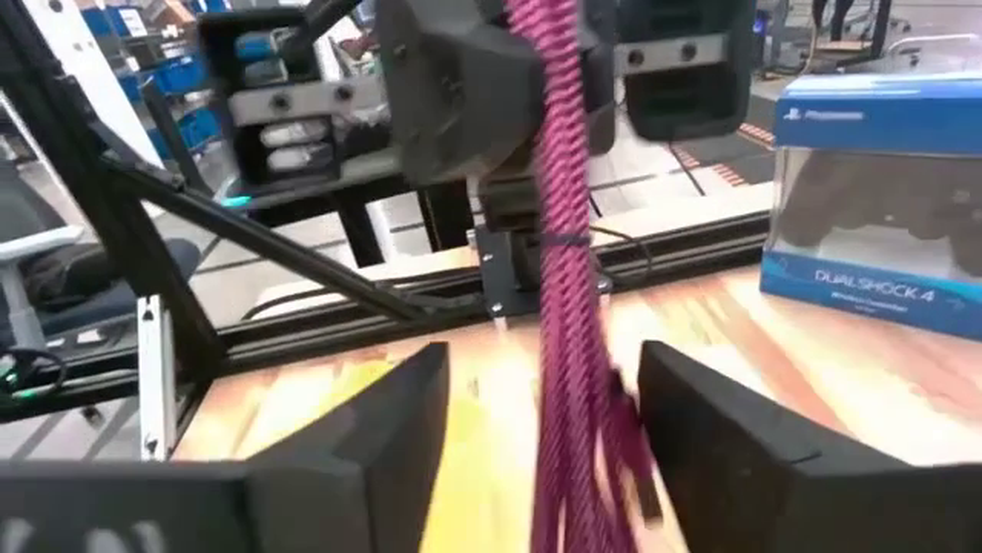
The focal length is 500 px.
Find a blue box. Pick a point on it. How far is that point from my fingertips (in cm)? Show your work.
Where the fingertips would meet: pixel (544, 363), depth: about 10.9 cm
Blue box: pixel (875, 243), depth: about 39.3 cm
Forward = object depth - fingertip depth = 39.3 - 10.9 = 28.4 cm
Right of the fingertips: about 29.3 cm
Down from the fingertips: about -4.7 cm
Straight-line distance = sqrt(forward^2 + right^2 + down^2) = sqrt(28.4^2 + 29.3^2 + (-4.7)^2) = 41.1 cm
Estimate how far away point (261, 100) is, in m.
0.160
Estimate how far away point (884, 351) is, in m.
0.378
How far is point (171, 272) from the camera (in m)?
0.453
